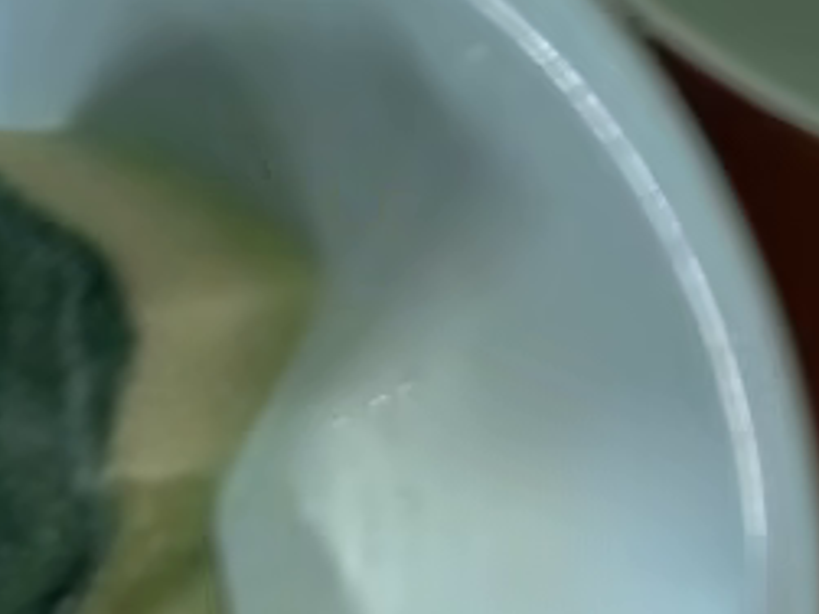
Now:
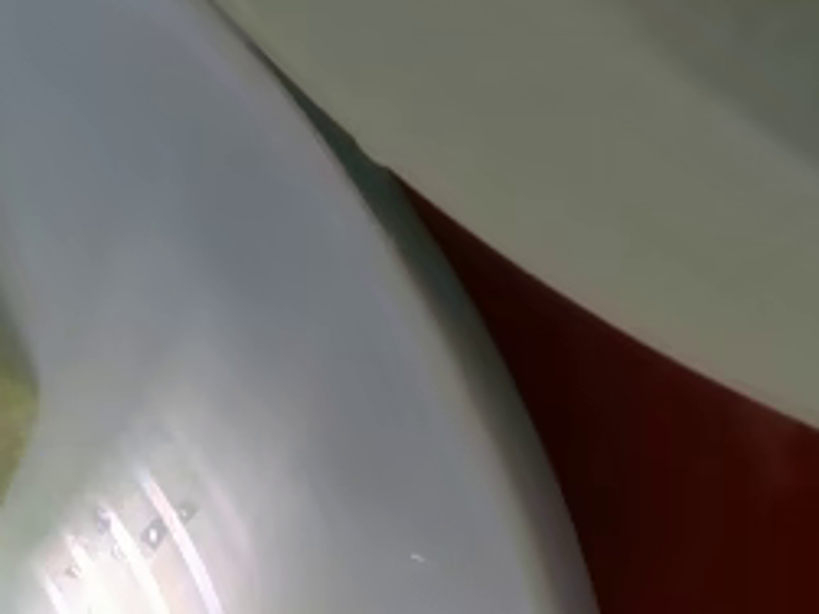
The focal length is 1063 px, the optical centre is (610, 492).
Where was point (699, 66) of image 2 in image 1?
out of view
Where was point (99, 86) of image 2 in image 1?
[391, 22]
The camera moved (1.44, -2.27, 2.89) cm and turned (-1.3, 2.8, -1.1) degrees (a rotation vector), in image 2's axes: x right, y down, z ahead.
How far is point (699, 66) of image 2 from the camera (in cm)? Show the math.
Same point in image 1: out of view, so can't triangulate
Depth by eye ≈ 7.2 cm
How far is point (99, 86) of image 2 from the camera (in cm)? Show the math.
Same point in image 1: (391, 22)
Lens distortion: small
With the camera's turn undone = (391, 22) rotated by (1.3, -2.8, 1.1) degrees = (343, -17)
Parallax in x = 343 - 99 = 244 px
Pixels from centre = 343 - 610 = -267 px
Depth = (focal length × move right - pixels from centre × move ahead) / parallax = (1063 × 1.44 - (-267) × 2.89) / 244 = (1530.72 - (-771.63)) / 244 = 2302.35 / 244 = 9.4 cm
